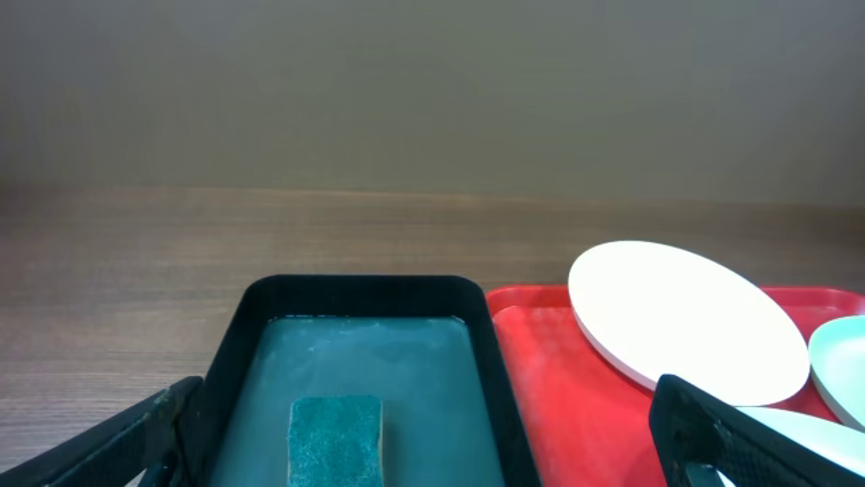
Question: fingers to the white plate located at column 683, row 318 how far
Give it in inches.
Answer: Distance from the claw tips to the white plate located at column 683, row 318 is estimated at 14.6 inches.

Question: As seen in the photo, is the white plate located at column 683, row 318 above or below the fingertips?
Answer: The white plate located at column 683, row 318 appears above the fingertips in the photo.

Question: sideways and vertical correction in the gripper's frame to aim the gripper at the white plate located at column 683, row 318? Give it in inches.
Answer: Aligning the claw with the white plate located at column 683, row 318 in gripper coordinates takes 8.8 inches right and 6.3 inches down.

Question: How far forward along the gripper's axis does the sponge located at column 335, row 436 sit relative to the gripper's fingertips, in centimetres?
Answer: The approach-axis offset between the TCP and the sponge located at column 335, row 436 is 10.1 centimetres.

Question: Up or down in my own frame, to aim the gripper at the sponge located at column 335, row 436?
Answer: In the gripper's frame, pointing straight at the sponge located at column 335, row 436 requires the gripper to move down.

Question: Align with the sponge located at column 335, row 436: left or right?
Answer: To grasp the sponge located at column 335, row 436, the jaws have to slide left.

